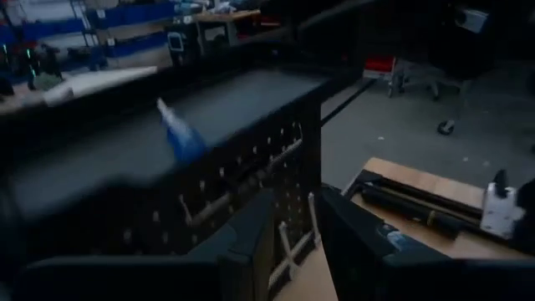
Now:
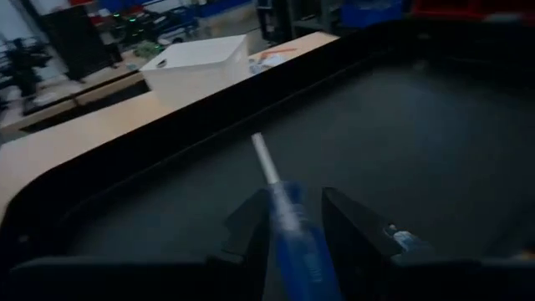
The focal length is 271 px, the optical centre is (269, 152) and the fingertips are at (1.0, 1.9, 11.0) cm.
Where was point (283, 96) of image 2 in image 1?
[185, 88]
